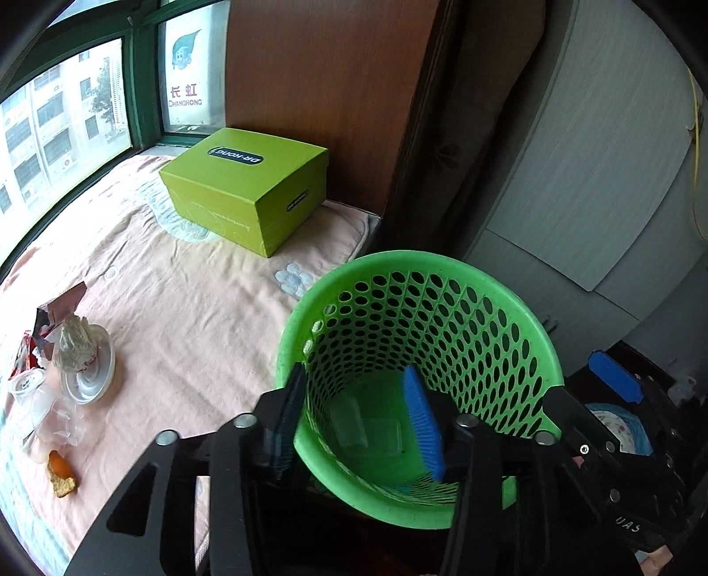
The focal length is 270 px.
closest between the spot at pixel x=448, y=496 and the spot at pixel x=523, y=207: the spot at pixel x=448, y=496
dist the spot at pixel x=259, y=172 to the spot at pixel x=290, y=262: 11.5 cm
the spot at pixel x=361, y=219 compared to the spot at pixel x=290, y=262, nearer: the spot at pixel x=290, y=262
the spot at pixel x=259, y=172 range from camera: 27.4 cm
lens-to-spot at pixel x=178, y=196 distance: 30.8 cm
estimated depth of the spot at pixel x=271, y=296: 28.3 cm
true distance the spot at pixel x=361, y=219 to the spot at pixel x=523, y=207: 38.6 cm
